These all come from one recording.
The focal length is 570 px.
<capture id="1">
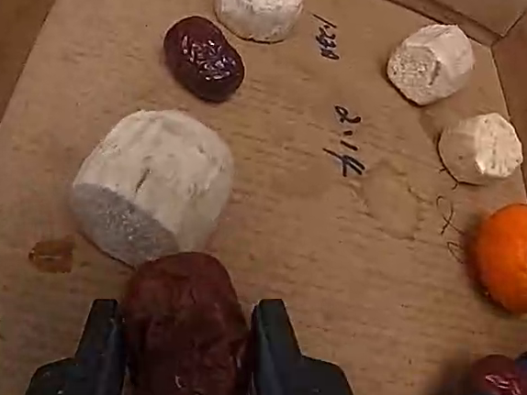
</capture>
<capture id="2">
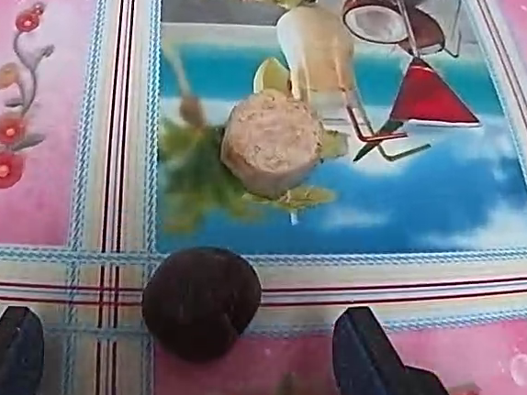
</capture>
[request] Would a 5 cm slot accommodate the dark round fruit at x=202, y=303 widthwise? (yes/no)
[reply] Yes.
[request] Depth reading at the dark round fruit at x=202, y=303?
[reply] Approx. 12.0 cm.
